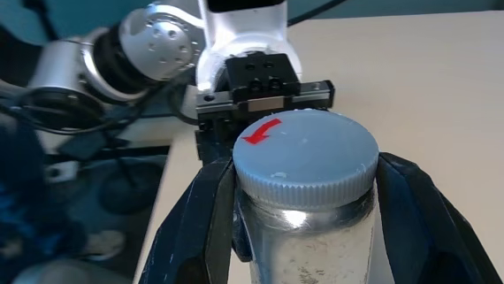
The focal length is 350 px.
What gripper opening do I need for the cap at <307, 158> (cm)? 4.8 centimetres.
